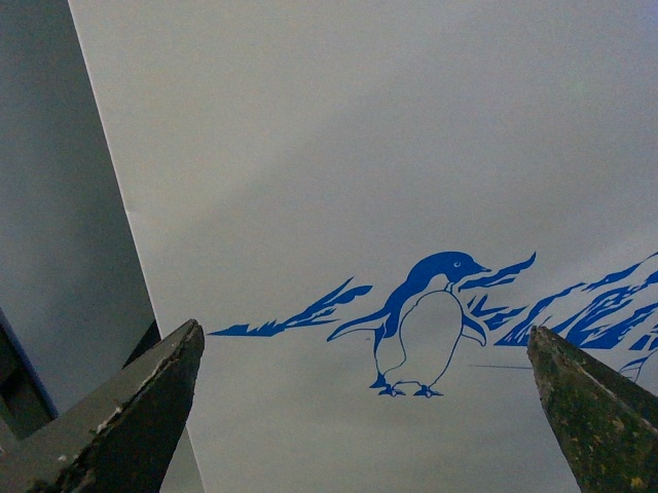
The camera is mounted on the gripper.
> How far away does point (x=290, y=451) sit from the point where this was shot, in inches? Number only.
13
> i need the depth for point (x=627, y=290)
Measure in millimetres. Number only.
248
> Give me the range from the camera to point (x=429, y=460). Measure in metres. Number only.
0.34
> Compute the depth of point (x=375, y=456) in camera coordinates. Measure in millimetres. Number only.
335
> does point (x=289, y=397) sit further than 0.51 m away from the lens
No.
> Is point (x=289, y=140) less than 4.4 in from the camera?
No.
